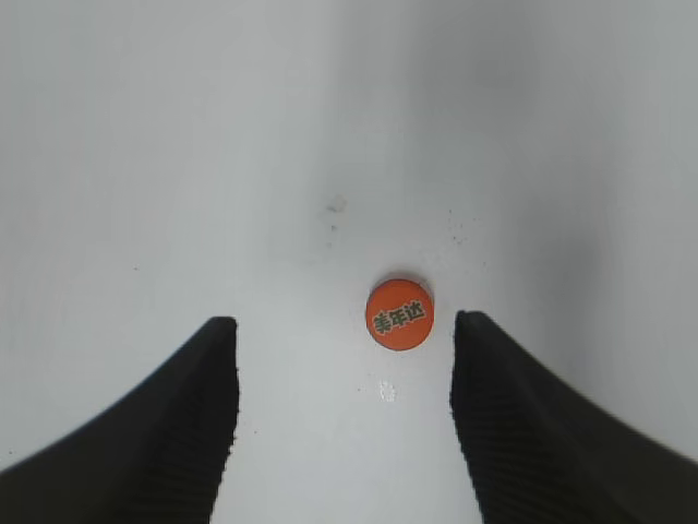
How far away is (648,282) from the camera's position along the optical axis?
218 millimetres

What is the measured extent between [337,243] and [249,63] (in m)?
0.085

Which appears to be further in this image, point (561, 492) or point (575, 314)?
point (575, 314)

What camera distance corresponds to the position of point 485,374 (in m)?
0.096

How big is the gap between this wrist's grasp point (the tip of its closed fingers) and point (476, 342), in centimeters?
3.2

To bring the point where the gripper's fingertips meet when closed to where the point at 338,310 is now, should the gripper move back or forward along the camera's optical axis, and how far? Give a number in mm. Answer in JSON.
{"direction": "forward", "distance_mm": 111}

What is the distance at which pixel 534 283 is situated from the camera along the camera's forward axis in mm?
223

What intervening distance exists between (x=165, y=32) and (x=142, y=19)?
0.038 ft

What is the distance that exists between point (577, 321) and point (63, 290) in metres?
0.225

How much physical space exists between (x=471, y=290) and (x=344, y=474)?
0.098 metres

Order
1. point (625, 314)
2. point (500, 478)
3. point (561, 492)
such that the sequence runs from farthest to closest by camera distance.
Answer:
point (625, 314)
point (500, 478)
point (561, 492)

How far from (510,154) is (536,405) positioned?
0.510 feet

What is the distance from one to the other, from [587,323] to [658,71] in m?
0.104

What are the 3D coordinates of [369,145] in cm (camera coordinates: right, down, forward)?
(0.7, -4.1, 22.5)

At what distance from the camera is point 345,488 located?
23.7 centimetres

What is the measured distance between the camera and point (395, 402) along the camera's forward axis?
23.2 cm

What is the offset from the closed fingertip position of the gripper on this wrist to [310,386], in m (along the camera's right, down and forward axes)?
(-0.017, 0.038, 0.115)

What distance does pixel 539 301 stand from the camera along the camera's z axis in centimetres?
22.3

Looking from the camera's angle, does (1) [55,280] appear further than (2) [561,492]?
Yes

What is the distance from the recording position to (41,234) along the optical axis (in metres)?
0.244

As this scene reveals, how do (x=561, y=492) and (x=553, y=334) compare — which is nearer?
(x=561, y=492)

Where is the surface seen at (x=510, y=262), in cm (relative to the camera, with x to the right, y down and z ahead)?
(6.6, 0.8, 22.3)

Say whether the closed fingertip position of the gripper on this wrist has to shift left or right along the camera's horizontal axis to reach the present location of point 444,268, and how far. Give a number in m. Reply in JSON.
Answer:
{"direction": "right", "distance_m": 0.040}

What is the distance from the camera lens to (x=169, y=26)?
23.1 centimetres

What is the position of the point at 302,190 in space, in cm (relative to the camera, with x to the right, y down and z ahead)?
(-2.1, -2.3, 23.0)

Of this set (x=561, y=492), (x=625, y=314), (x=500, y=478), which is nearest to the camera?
(x=561, y=492)

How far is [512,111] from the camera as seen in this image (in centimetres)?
21.9
